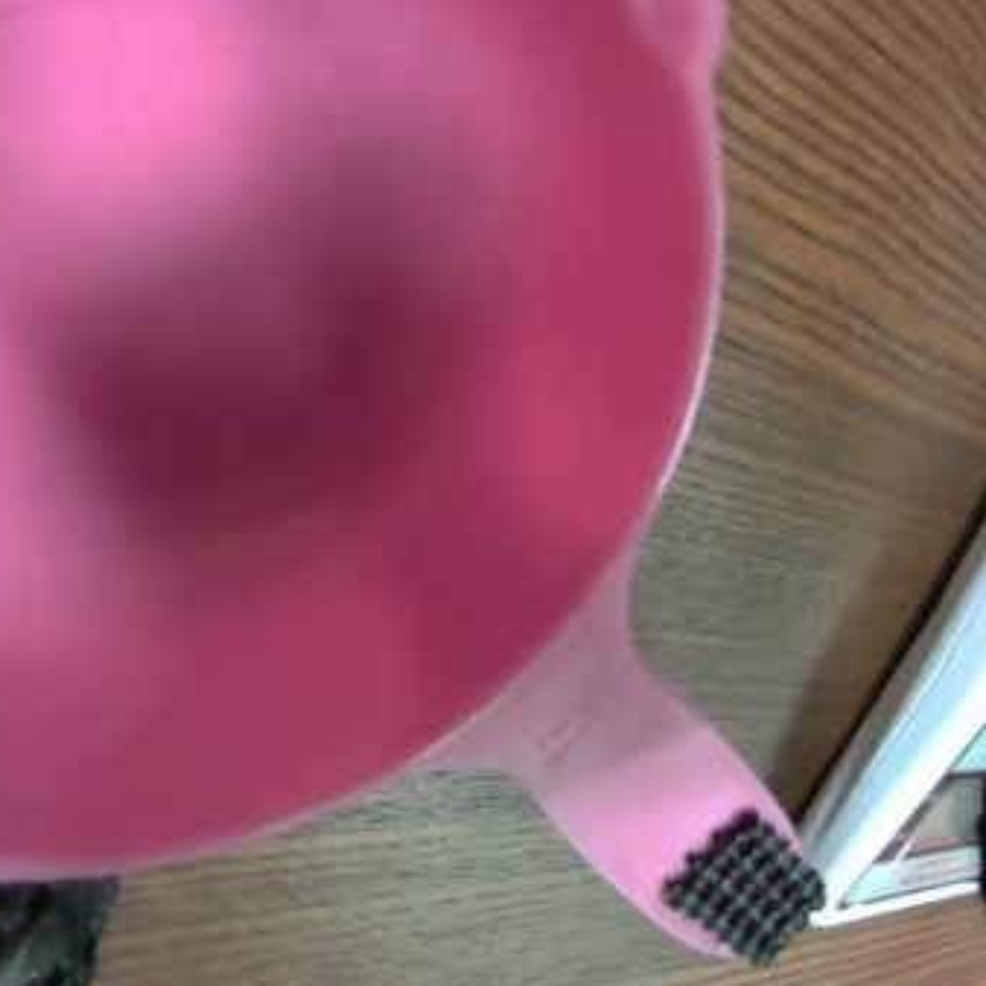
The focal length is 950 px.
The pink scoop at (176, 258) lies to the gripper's left.
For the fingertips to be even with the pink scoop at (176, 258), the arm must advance twelve millimetres.
